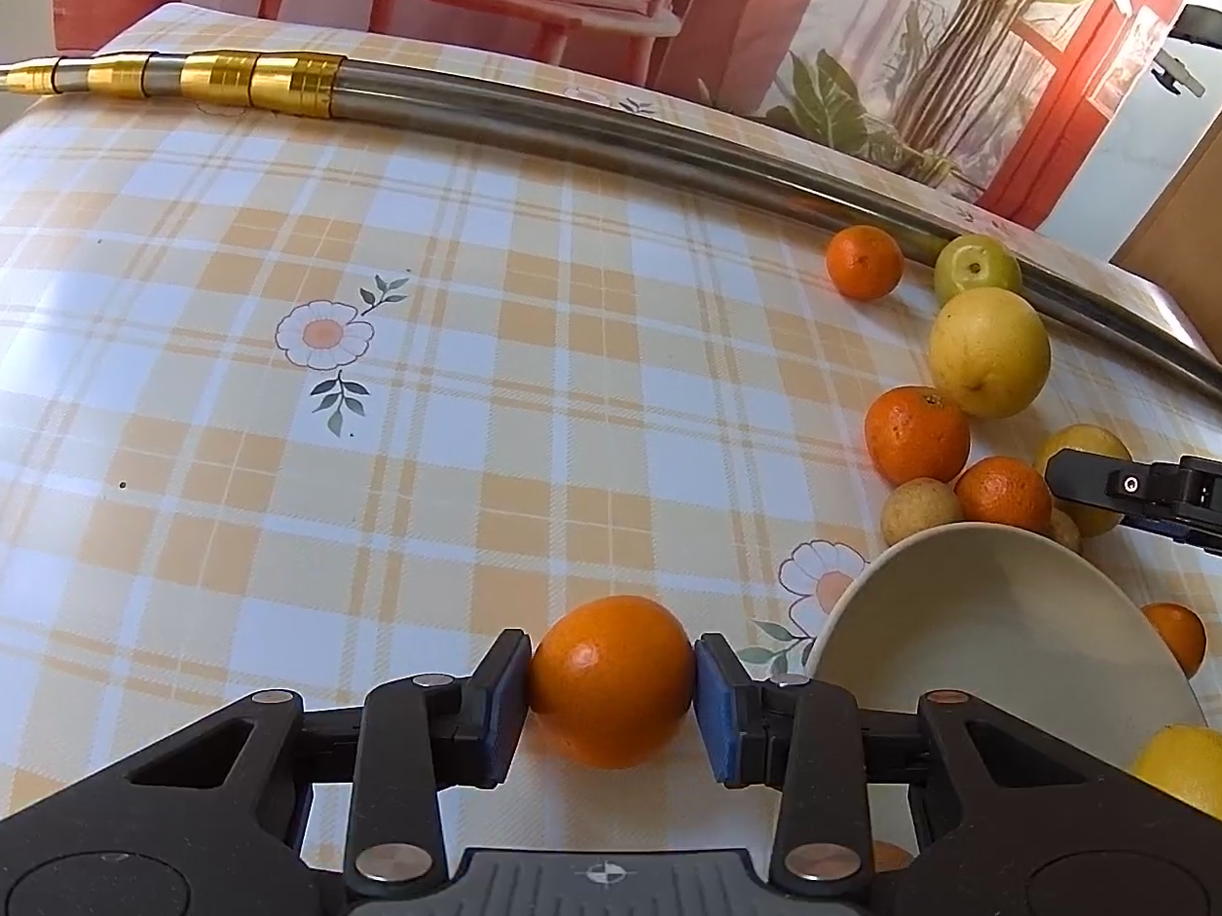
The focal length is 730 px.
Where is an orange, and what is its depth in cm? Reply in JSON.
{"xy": [612, 679], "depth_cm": 12.9}
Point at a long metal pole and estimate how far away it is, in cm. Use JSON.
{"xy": [622, 129], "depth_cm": 30.4}
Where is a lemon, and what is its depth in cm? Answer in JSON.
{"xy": [1202, 777], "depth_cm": 15.0}
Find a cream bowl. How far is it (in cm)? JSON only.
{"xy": [992, 636], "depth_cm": 21.3}
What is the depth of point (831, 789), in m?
0.072
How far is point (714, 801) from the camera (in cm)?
16.4
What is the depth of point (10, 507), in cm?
14.8
